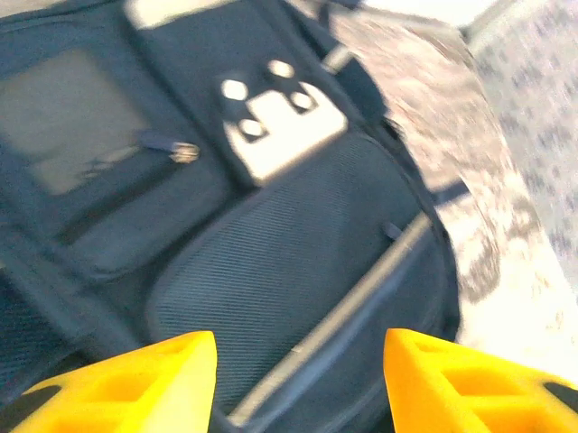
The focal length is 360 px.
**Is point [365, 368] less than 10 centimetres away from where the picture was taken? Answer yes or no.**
No

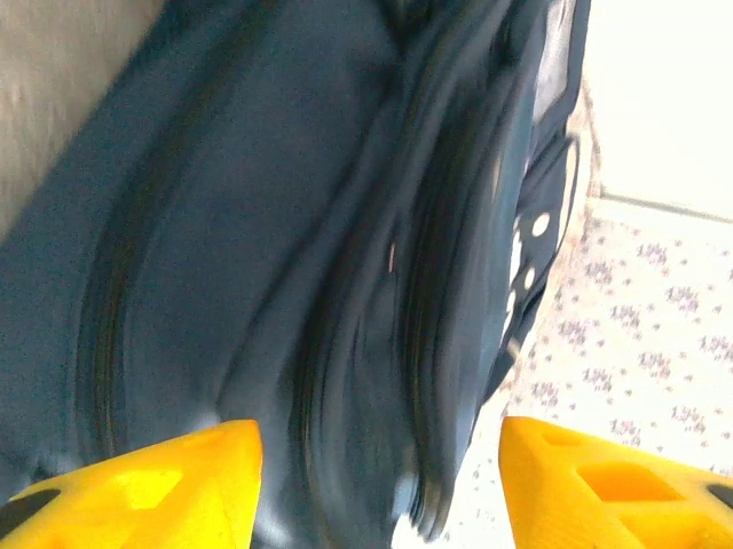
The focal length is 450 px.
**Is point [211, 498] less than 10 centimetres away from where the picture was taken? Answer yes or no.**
Yes

